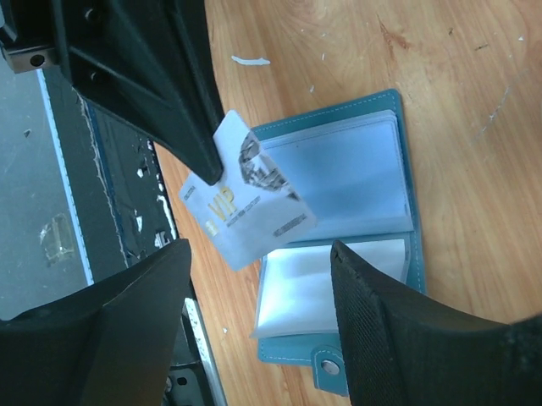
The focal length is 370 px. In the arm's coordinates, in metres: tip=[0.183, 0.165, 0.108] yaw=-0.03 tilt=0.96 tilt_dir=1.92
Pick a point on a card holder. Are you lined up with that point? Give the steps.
Card holder: at (360, 199)
Where the gripper would land if it went straight down: (266, 246)
Offset right in the image ≈ 0.022 m
Offset up in the image ≈ 0.021 m
Image right, in the arm's axes = (cos(yaw), sin(yaw)) = (cos(-0.03), sin(-0.03)) = (1.000, -0.030)
Image up, in the arm's axes = (-sin(yaw), cos(yaw)) = (0.030, 1.000)
Move = offset right × image right + offset up × image up = 0.022 × (1.000, -0.030) + 0.021 × (0.030, 1.000) = (0.023, 0.020) m
Goal = tip + move = (0.183, 0.165) + (0.023, 0.020) = (0.206, 0.185) m
Length of the move = √(0.023² + 0.020²) = 0.030 m
Lined up (within 0.02 m)? 0.030 ≥ 0.02, so no
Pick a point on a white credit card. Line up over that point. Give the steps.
White credit card: at (252, 215)
Where the gripper would land if it went straight down: (266, 246)
Offset right in the image ≈ -0.003 m
Offset up in the image ≈ 0.014 m
Image right, in the arm's axes = (cos(yaw), sin(yaw)) = (cos(-0.03), sin(-0.03)) = (1.000, -0.030)
Image up, in the arm's axes = (-sin(yaw), cos(yaw)) = (0.030, 1.000)
Move = offset right × image right + offset up × image up = -0.003 × (1.000, -0.030) + 0.014 × (0.030, 1.000) = (-0.003, 0.014) m
Goal = tip + move = (0.183, 0.165) + (-0.003, 0.014) = (0.180, 0.179) m
Length of the move = √((-0.003)² + 0.014²) = 0.014 m
Lined up to begin with (within 0.02 m)? 0.014 < 0.02, so yes
